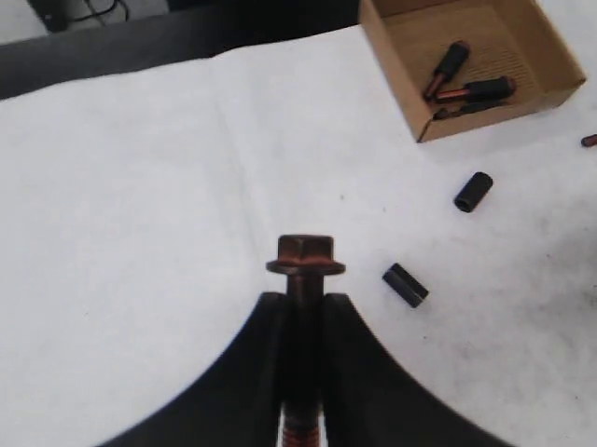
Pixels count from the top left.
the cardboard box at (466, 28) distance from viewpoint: 47.2 cm
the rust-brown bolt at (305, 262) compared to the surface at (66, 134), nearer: the rust-brown bolt at (305, 262)
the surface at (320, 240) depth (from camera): 12.0 cm
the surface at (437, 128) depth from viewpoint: 40.1 cm
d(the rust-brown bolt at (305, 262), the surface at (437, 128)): 31.7 cm
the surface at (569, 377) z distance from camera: 34.7 cm
